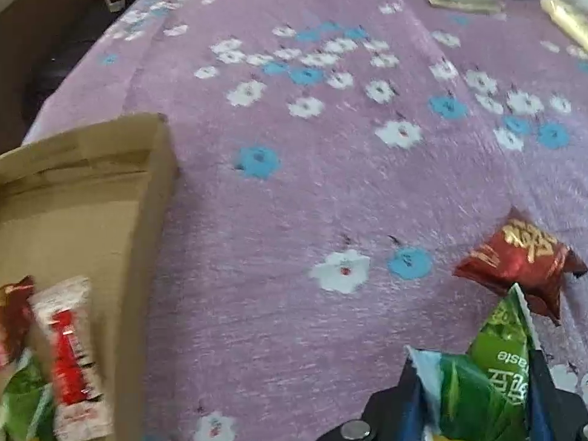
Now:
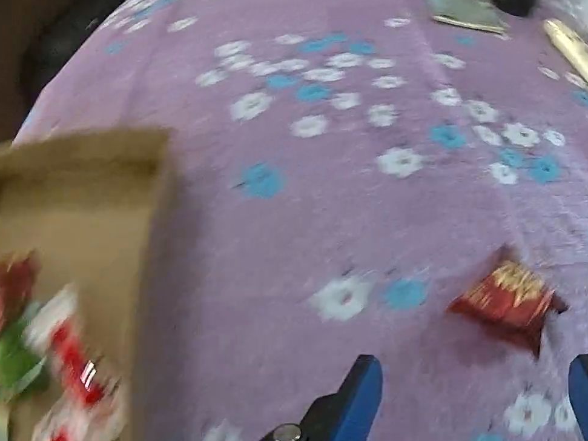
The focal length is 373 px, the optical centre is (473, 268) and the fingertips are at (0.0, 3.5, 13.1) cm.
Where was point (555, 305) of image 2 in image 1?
[573, 264]
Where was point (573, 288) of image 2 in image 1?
out of view
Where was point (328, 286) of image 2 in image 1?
[328, 260]
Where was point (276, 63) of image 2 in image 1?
[270, 53]
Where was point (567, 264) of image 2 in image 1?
[583, 227]
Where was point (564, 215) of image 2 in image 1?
[577, 179]
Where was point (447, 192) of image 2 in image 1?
[451, 160]
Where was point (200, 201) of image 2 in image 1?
[195, 186]
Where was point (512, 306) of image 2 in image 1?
[525, 264]
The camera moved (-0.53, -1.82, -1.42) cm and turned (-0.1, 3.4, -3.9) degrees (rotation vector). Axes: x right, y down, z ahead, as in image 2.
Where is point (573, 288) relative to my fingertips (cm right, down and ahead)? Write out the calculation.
Same point in image 1: out of view, so can't triangulate
Depth by eye ≈ 22.6 cm
Right of the camera = (x - centre x) * depth / focal length = (573 - 473) * 22.6 / 373 = 6.1 cm
Down from the camera = (y - centre y) * depth / focal length = (288 - 268) * 22.6 / 373 = 1.2 cm
Offset = (right, down, depth) - fingertips = (6.1, 1.2, 22.6) - (0.0, 3.5, 13.1) = (6.1, -2.3, 9.5) cm
Between the fingers? no
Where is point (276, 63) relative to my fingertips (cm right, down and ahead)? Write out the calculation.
Same point in image 1: (270, 53)
Lens distortion: too large to triangulate
Depth by eye ≈ 22.3 cm
Right of the camera ≈ -15.0 cm
Down from the camera ≈ -15.6 cm
Offset = (right, down, depth) - fingertips = (-15.0, -15.6, 22.3) - (0.0, 3.5, 13.1) = (-15.0, -19.1, 9.2) cm
Between the fingers? no
